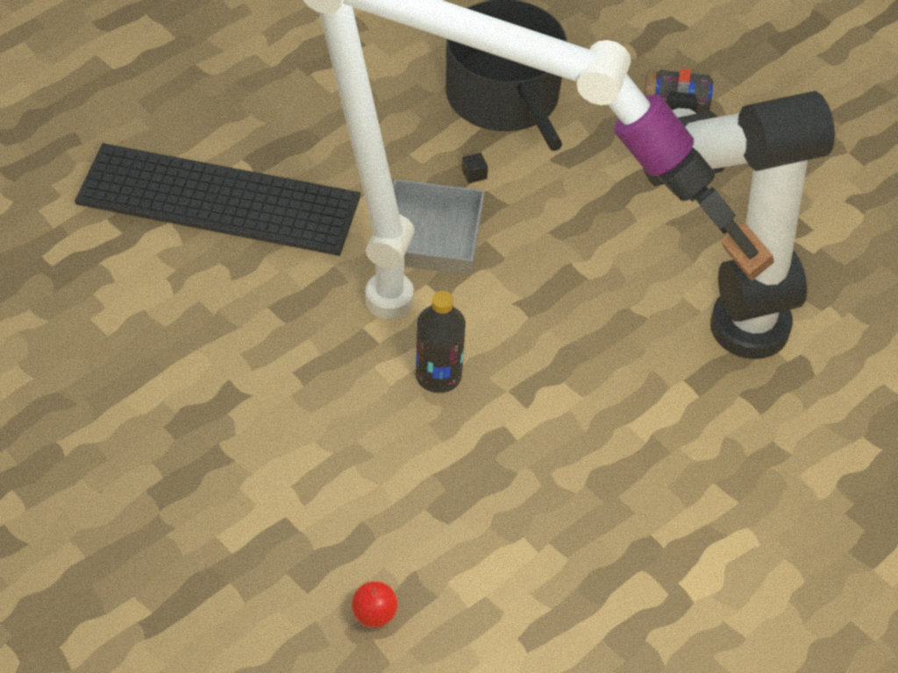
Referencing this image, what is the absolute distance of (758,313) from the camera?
99.02 inches

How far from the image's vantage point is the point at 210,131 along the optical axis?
2.841 meters

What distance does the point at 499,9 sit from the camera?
2905mm

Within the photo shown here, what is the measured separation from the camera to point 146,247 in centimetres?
268.4

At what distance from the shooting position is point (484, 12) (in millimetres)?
2903

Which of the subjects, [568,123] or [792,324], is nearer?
[792,324]

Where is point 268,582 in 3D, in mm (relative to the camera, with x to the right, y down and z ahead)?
(-244, 334, 2333)

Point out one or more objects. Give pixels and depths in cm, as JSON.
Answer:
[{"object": "bottle", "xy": [440, 344], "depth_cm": 244.1}, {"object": "cube", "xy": [474, 167], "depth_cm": 276.7}]

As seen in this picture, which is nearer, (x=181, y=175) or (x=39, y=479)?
(x=39, y=479)

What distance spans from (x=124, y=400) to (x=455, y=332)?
1.629 ft

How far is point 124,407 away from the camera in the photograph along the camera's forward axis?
2.498m

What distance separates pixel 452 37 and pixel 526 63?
0.099m

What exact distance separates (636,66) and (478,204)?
0.432 meters

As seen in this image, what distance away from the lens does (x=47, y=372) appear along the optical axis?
253.2 cm

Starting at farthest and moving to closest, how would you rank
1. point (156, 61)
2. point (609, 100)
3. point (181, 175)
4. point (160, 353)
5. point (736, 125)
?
point (156, 61) > point (181, 175) > point (160, 353) > point (736, 125) > point (609, 100)

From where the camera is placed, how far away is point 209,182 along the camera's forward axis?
2.750 meters

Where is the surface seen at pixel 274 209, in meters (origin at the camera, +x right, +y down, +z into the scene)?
(-0.276, -0.201, 2.722)

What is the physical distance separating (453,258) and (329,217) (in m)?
0.217
